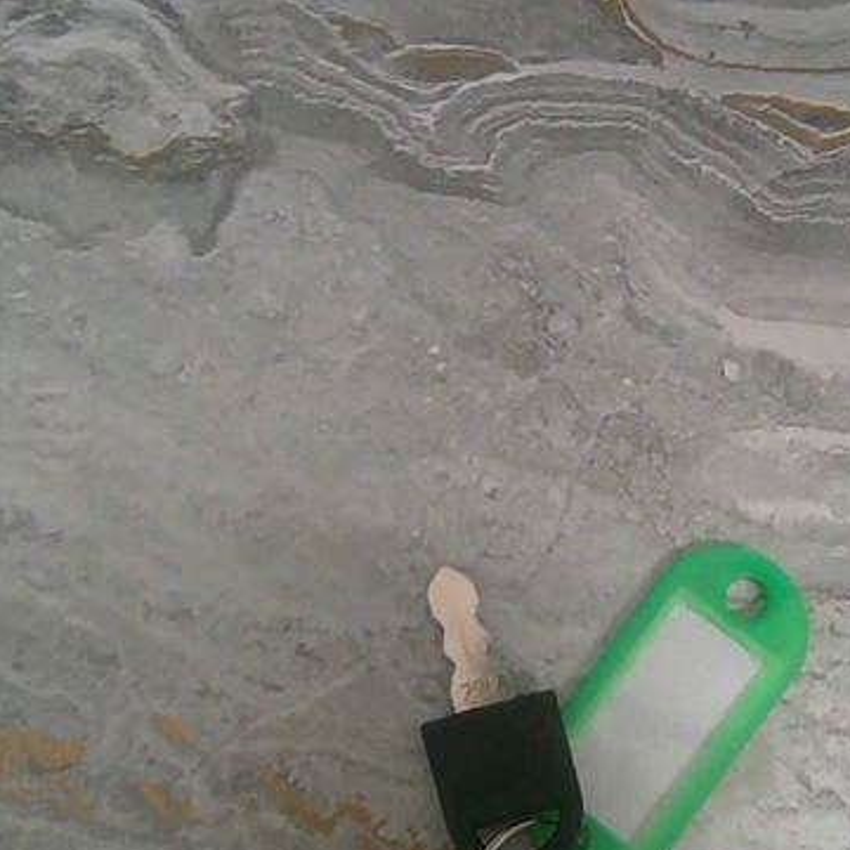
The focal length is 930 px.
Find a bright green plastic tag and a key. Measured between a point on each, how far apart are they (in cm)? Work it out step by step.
Bright green plastic tag: pixel (707, 652), depth ≈ 12.4 cm
Key: pixel (499, 754), depth ≈ 11.8 cm
Gap in the image plane ≈ 3.0 cm
Depth gap = 12.4 − 11.8 = 0.6 cm
Distance = √(gap in the image plane² + depth gap²) = √(3.0² + 0.6²) = 3.1 cm
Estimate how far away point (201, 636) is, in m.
0.12
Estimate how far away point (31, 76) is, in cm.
12.0
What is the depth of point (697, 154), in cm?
13.0
